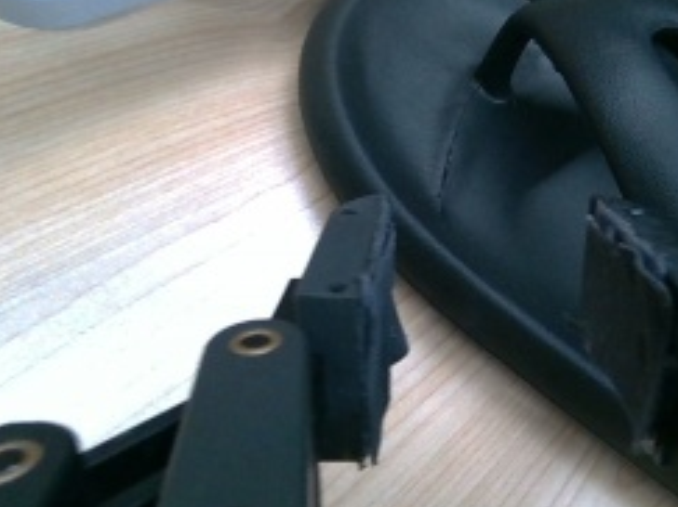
<question>Please report the distance between the lens and pixel (375, 341).</question>
<answer>0.080 m</answer>
<question>So how far away from us is pixel (146, 185) in this picture?</question>
<answer>0.170 m</answer>
<question>Would you say pixel (587, 463) lies more than 0.35 m from where the camera is?</question>
<answer>No</answer>
<question>What is the distance between the camera and pixel (397, 238)?</question>
<answer>0.165 m</answer>
<question>How far from the camera would you say pixel (118, 62) is?</question>
<answer>0.184 m</answer>
<question>Give me the range from the camera to pixel (453, 15).</question>
<answer>0.199 m</answer>
<question>Give me the depth of pixel (389, 29).</question>
<answer>0.190 m</answer>
